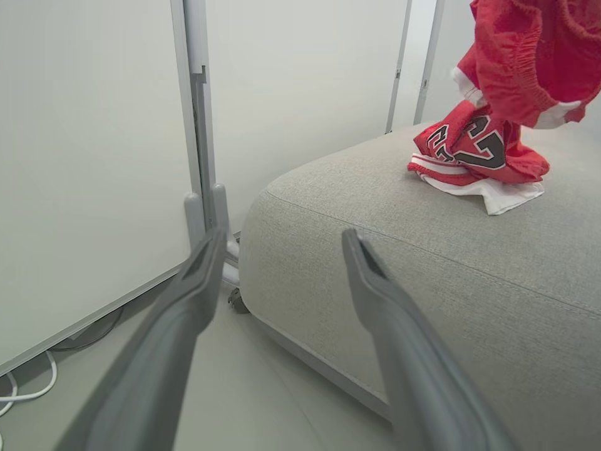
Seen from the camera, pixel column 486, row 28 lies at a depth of 11 inches.
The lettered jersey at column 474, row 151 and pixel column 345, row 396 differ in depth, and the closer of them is the lettered jersey at column 474, row 151.
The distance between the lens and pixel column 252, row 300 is 21 inches.
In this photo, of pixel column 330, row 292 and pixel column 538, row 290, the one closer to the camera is pixel column 538, row 290.
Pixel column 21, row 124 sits 15 inches from the camera.
